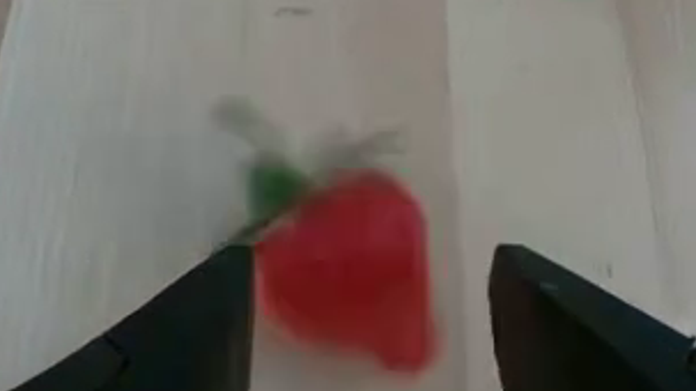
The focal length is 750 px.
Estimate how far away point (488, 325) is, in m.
0.144
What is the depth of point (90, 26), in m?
0.151
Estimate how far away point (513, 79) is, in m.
0.170
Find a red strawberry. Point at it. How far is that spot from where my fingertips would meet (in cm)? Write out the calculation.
Where the fingertips would meet: at (376, 279), depth ≈ 11.0 cm
Red strawberry: at (343, 251), depth ≈ 13.3 cm
Forward = object depth - fingertip depth = 13.3 - 11.0 = 2.3 cm
Right of the fingertips ≈ -0.4 cm
Down from the fingertips ≈ -0.1 cm
Total distance = √(forward² + right² + down²) = √(2.3² + (-0.4)² + (-0.1)²) = 2.3 cm
